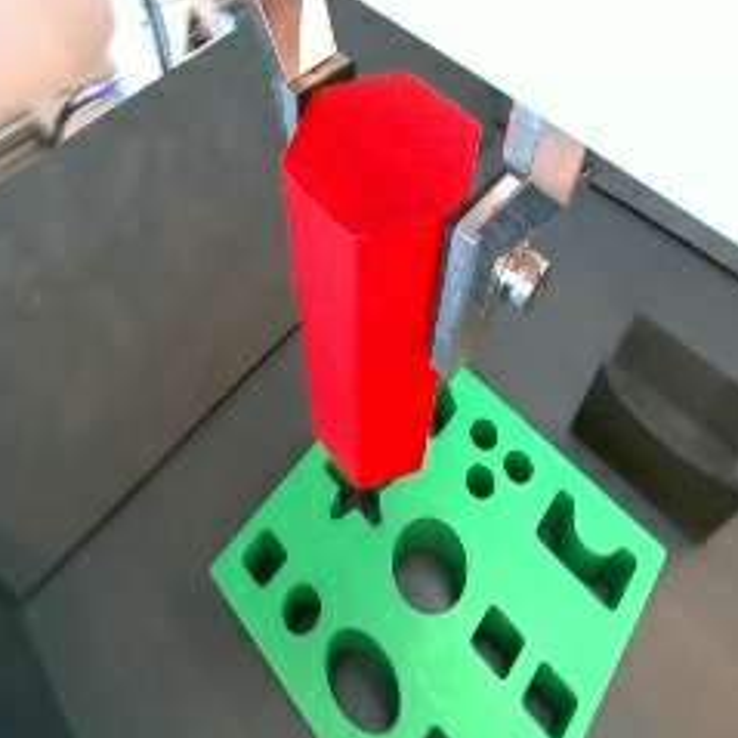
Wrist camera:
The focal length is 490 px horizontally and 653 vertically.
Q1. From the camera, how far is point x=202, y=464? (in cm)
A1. 42.9 cm

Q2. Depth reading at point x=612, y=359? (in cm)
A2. 45.9 cm

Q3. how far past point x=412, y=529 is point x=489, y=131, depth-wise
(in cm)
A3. 27.6 cm

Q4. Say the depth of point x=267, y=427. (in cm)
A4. 44.5 cm

